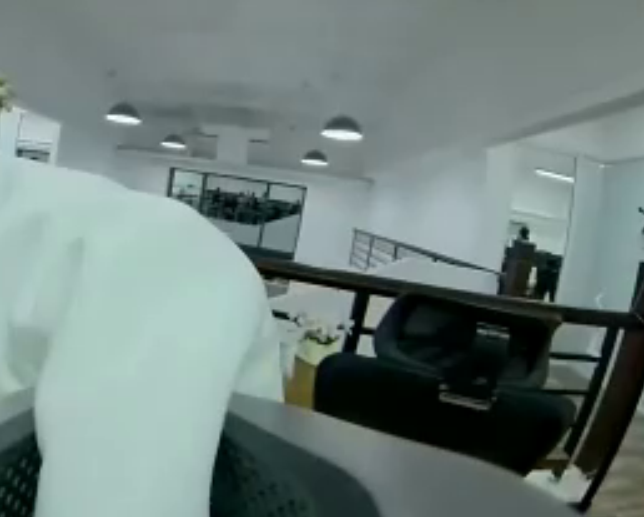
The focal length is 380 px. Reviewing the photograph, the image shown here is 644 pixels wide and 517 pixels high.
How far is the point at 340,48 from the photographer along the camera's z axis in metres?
4.72

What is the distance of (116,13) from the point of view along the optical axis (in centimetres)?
350.8

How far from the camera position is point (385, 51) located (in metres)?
4.77

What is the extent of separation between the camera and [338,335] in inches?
56.38

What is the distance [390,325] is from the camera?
2.568 ft

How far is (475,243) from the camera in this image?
4.68m

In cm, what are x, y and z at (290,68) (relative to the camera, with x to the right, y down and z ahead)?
(-28.7, -270.7, 521.4)

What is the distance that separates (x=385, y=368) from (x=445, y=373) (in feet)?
0.35

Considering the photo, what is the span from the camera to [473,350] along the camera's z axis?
706mm

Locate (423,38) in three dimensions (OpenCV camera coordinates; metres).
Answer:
(1.400, -2.537, 4.463)

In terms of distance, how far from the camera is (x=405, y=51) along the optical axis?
477.2cm
